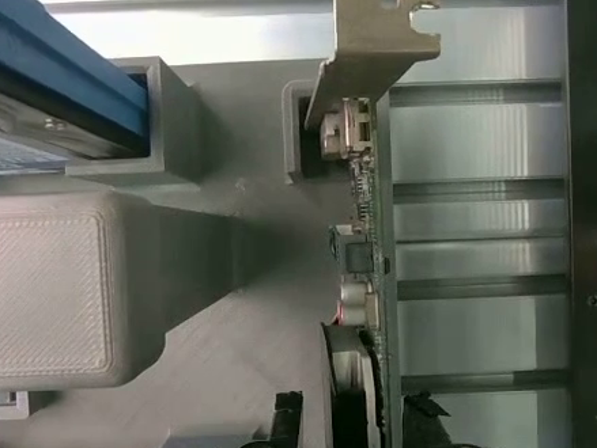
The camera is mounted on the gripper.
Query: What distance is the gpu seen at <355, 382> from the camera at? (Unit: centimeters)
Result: The depth is 13.9 cm.
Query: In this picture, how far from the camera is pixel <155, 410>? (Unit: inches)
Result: About 8.6 in from the camera.
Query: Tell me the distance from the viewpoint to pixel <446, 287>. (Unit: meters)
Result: 0.216 m, roughly.
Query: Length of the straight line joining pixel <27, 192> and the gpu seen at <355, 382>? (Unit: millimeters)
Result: Roughly 154 mm.
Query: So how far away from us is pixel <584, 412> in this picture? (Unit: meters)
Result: Somewhere near 0.197 m.
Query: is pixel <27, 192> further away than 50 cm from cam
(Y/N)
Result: N
